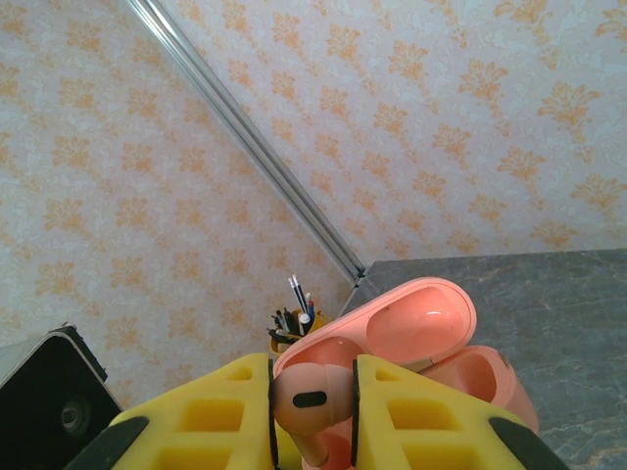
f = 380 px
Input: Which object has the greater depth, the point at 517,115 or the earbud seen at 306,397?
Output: point at 517,115
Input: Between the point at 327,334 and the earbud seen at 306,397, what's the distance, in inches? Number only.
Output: 1
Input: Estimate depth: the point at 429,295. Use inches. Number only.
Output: 4
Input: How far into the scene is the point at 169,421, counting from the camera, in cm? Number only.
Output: 6
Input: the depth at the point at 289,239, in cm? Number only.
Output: 80
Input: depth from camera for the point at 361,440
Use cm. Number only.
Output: 7
